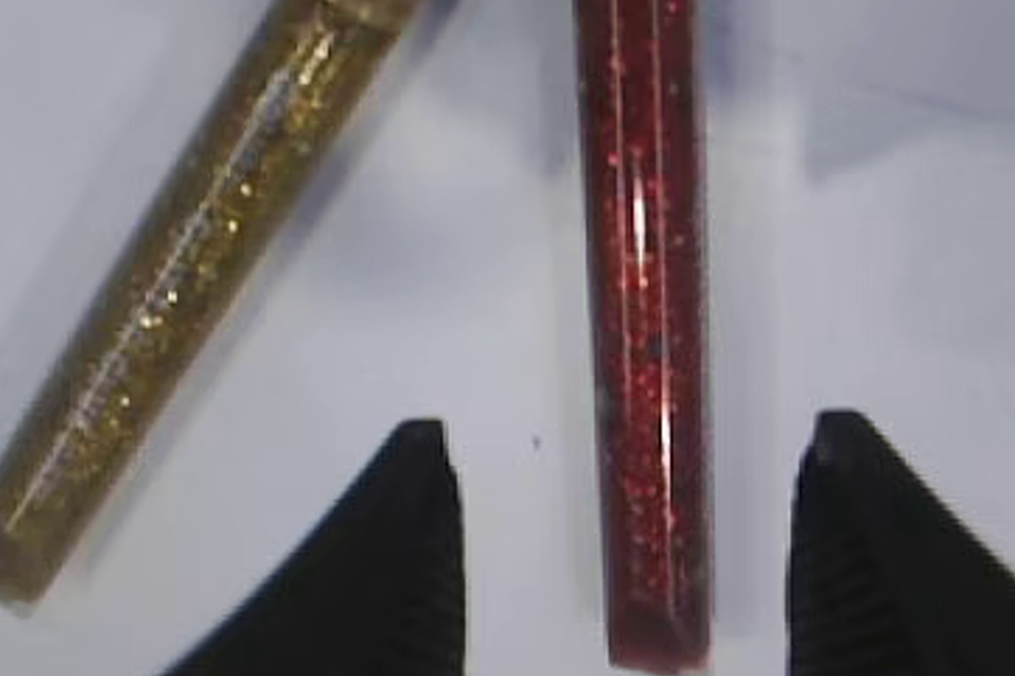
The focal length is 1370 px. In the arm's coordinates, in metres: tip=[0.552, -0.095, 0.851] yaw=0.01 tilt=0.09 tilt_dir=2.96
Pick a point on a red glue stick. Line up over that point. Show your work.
Red glue stick: pixel (643, 194)
Where the gripper would land: (645, 234)
Gap right in the picture ≈ -0.001 m
Gap up in the picture ≈ 0.005 m
Picture right, in the arm's axes = (cos(yaw), sin(yaw)) = (cos(0.01), sin(0.01)) = (1.000, 0.010)
Picture up, in the arm's axes = (-sin(yaw), cos(yaw)) = (-0.010, 1.000)
Move = gap right × picture right + gap up × picture up = -0.001 × (1.000, 0.010) + 0.005 × (-0.010, 1.000) = (-0.001, 0.005) m
New position = tip + move = (0.552, -0.095) + (-0.001, 0.005) = (0.551, -0.090) m
Length of the move = √((-0.001)² + 0.005²) = 0.005 m
Lined up before moving (within 0.02 m)? 0.005 < 0.02, so yes
